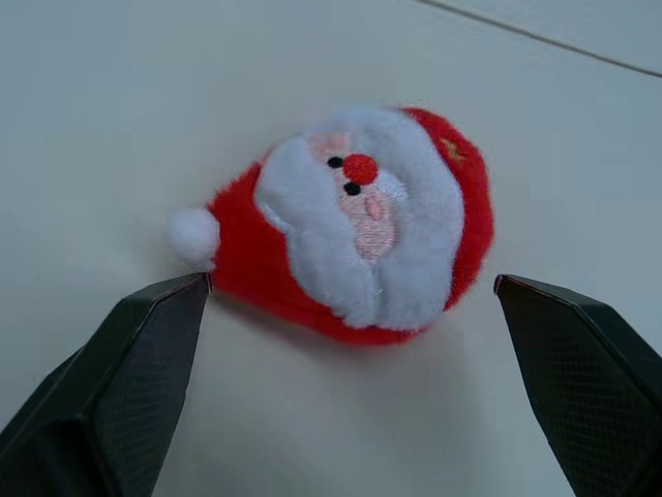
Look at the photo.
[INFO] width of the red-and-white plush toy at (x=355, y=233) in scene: 7.9cm
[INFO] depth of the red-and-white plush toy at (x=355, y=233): 10.4cm
